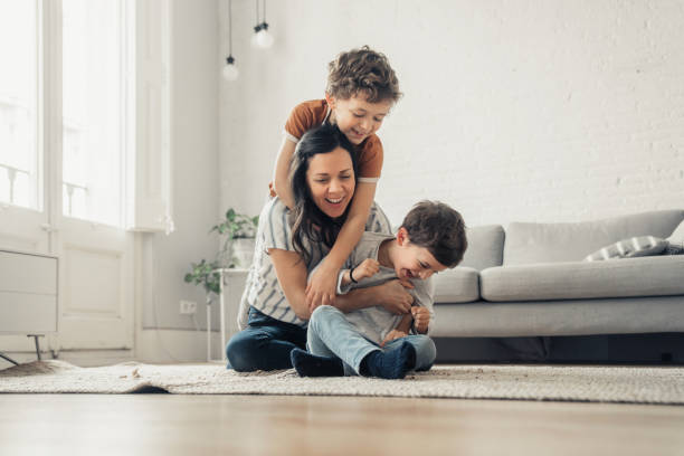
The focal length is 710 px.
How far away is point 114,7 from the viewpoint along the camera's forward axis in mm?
4480

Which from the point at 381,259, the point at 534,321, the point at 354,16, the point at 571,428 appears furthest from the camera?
the point at 354,16

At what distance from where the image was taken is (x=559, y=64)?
4.43m

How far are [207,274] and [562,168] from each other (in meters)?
2.41

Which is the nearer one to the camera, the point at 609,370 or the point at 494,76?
the point at 609,370

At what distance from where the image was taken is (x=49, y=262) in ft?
9.46

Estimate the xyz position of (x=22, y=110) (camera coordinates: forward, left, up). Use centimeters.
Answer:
(365, 165, 61)

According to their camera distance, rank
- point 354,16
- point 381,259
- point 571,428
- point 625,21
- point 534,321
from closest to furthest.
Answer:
point 571,428 → point 381,259 → point 534,321 → point 625,21 → point 354,16

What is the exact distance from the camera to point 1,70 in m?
3.54

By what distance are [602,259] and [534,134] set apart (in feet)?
4.72

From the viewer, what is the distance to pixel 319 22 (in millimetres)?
5215

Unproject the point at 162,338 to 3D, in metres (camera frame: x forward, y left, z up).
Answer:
(4.61, 1.17, -0.72)

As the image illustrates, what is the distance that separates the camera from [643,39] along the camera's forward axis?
418 centimetres

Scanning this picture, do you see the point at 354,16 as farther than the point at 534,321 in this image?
Yes

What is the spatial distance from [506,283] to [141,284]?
7.86 ft

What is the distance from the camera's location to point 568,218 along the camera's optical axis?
4.30 meters

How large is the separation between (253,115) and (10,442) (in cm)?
490

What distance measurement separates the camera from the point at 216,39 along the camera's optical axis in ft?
18.1

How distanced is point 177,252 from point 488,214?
2112 millimetres

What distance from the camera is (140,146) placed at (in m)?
4.45

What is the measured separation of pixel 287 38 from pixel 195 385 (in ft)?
13.8

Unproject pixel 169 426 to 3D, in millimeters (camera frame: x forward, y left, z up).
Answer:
(759, 186, -213)

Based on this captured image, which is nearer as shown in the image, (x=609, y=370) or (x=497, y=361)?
(x=609, y=370)
